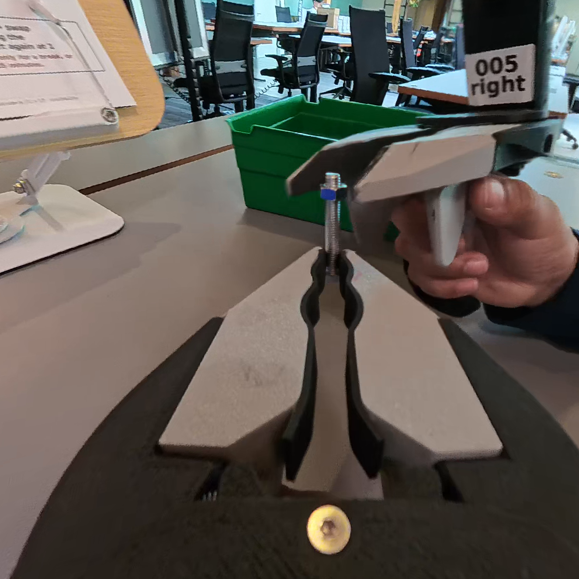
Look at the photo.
The z-distance from the camera to point <237, 412> is 7.3 cm.
The estimated distance from point <416, 182> to point <237, 412> is 9.4 cm.
Along the camera's viewing axis, point <173, 289> is 31.9 cm out.
Measured from the camera, the closer of point <54, 60> and point <126, 196> is point <54, 60>.
The z-distance from the camera to point <552, 372> is 24.1 cm.
From the viewpoint of this photo, point <400, 102> is 244.7 cm away.
The depth of point <416, 182> is 11.8 cm.
